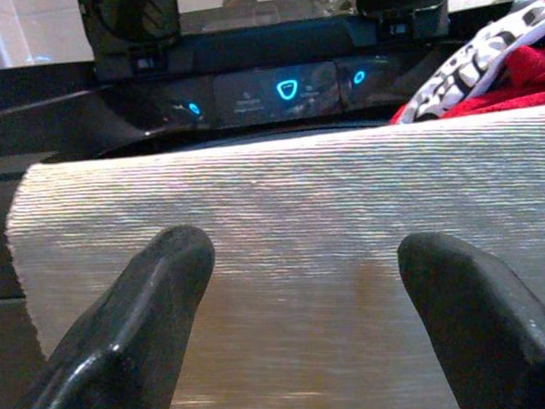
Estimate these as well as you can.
**Question:** Find the distance between the point at [197, 235] and the camera. (Unit: centimeters) A rough figure will do. Return JSON.
**Answer:** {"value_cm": 10}

**Question:** What's the camera depth reading for the point at [246, 81]? (Unit: centimeters) A rough figure will do. Return JSON.
**Answer:** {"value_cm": 59}

**Question:** Tell me whether the point at [484, 408] is closer to the camera than the point at [378, 135]. Return JSON.
**Answer:** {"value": true}

**Question:** Report the depth value at the point at [273, 185]. (Unit: centimeters) A rough figure will do. Return JSON.
**Answer:** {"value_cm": 15}

**Question:** depth from camera for the point at [15, 187]
(Unit: centimeters) A rough figure will do. Return JSON.
**Answer:** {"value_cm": 16}

**Question:** Find the depth of the point at [36, 94]. (Unit: centimeters) A rough figure will do. Return JSON.
**Answer:** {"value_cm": 43}

